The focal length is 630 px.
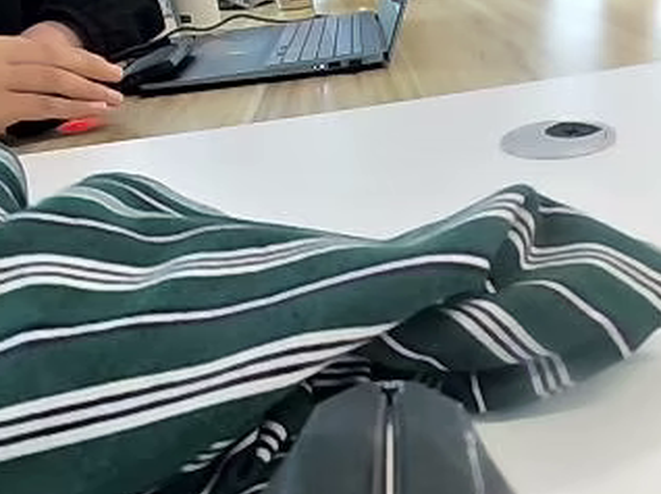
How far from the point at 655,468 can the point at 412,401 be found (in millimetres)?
107

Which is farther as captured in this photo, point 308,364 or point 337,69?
point 337,69

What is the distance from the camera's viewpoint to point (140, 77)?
0.640 meters

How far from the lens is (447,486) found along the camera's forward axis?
59 millimetres

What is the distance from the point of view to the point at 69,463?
0.106 meters

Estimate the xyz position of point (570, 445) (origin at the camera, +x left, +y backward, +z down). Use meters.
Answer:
(-0.063, -0.156, 0.052)

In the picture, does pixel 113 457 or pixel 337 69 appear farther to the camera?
pixel 337 69

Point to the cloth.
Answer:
(146, 337)

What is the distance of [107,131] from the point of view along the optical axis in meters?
0.532

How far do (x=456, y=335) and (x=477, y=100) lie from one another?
0.314 metres

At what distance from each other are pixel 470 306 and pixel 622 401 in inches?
2.37

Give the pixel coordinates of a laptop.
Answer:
(289, 40)

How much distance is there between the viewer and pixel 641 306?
16.2 centimetres

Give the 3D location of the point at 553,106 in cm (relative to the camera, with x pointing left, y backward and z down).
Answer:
(-13.5, -38.6, -8.3)

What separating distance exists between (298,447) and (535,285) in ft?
0.372

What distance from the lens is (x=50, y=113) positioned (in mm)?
529

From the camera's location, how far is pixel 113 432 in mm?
108

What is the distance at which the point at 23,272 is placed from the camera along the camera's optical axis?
0.465 ft
